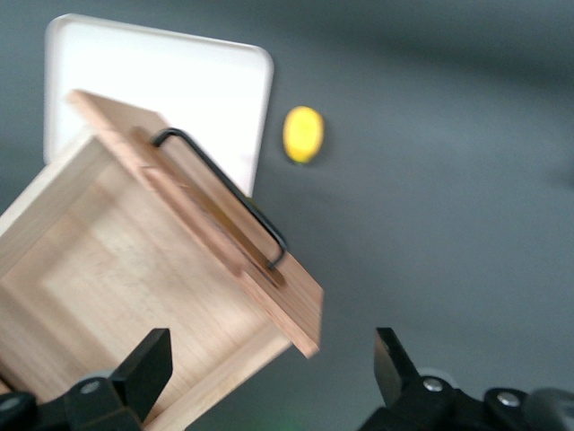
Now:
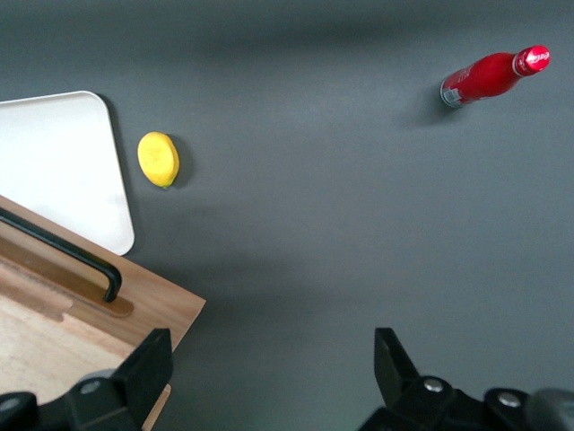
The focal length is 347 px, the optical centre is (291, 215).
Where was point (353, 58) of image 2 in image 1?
[527, 98]
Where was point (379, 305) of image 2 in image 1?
[453, 341]
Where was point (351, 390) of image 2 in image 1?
hidden
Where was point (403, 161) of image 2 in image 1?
[534, 214]
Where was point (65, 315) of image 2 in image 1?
[244, 273]
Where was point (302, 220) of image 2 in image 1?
[412, 236]
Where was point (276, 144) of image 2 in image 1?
[417, 156]
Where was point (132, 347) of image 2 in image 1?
[291, 321]
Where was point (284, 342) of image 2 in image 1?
[349, 342]
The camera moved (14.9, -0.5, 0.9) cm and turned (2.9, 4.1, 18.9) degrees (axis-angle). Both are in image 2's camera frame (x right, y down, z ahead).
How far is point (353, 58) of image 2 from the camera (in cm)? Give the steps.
Match in image 1: (527, 98)
Lens distortion: small
Without the rotation = (527, 98) rotated by (-2.9, -4.1, -18.9) degrees = (445, 60)
Shift in x = 445 − 353 = 92 px
Pixels from centre = 445 − 291 = 154 px
Depth = (focal length × move right − pixels from centre × move ahead) ÷ shift = (347 × 14.9 − 154 × 0.9) ÷ 92 = (5170.3 − 138.6) ÷ 92 = 5031.7 ÷ 92 = 54.7 cm
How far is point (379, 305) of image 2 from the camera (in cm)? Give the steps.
Match in image 1: (453, 341)
Lens distortion: small
Without the rotation = (453, 341) rotated by (-2.9, -4.1, -18.9) degrees = (460, 302)
Shift in x = 460 − 379 = 81 px
Pixels from centre = 460 − 291 = 169 px
Depth = (focal length × move right − pixels from centre × move ahead) ÷ shift = (347 × 14.9 − 169 × 0.9) ÷ 81 = (5170.3 − 152.1) ÷ 81 = 5018.2 ÷ 81 = 62.0 cm
